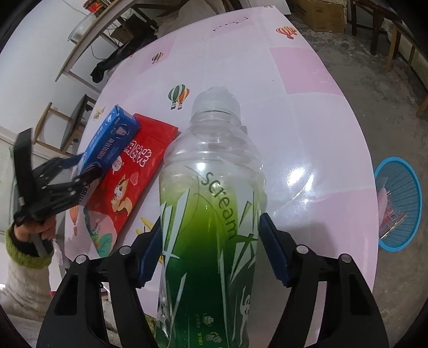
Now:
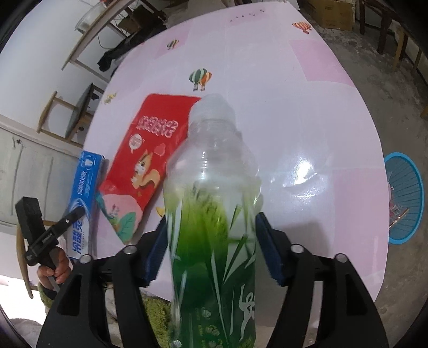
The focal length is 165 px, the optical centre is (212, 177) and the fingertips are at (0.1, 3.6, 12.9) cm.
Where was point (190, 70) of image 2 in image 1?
[170, 87]
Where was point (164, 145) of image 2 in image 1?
[138, 174]
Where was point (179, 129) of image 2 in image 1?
[152, 159]
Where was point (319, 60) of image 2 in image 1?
[302, 68]
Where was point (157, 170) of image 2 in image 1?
[130, 199]
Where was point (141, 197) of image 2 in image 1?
[117, 221]
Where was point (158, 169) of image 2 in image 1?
[131, 197]
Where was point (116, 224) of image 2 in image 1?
[97, 242]
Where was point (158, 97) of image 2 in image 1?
[138, 117]
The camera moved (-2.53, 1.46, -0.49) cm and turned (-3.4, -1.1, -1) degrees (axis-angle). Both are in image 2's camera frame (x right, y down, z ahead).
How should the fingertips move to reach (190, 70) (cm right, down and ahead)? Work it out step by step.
In image 1: (170, 87)
Lens distortion: too large to triangulate
Depth by eye ≈ 22.7 cm
Right of the camera ≈ -3.7 cm
Down from the camera ≈ -17.4 cm
From the fingertips = (right, down, depth) - fingertips = (-3.7, -17.4, 22.7) - (0.1, 3.6, 12.9) = (-3.8, -21.0, 9.8) cm
Between the fingers? no
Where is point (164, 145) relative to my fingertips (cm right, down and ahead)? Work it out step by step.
In image 1: (138, 174)
Lens distortion: too large to triangulate
Depth by eye ≈ 19.4 cm
Right of the camera ≈ -5.9 cm
Down from the camera ≈ -3.9 cm
From the fingertips = (right, down, depth) - fingertips = (-5.9, -3.9, 19.4) - (0.1, 3.6, 12.9) = (-6.0, -7.5, 6.5) cm
Between the fingers? no
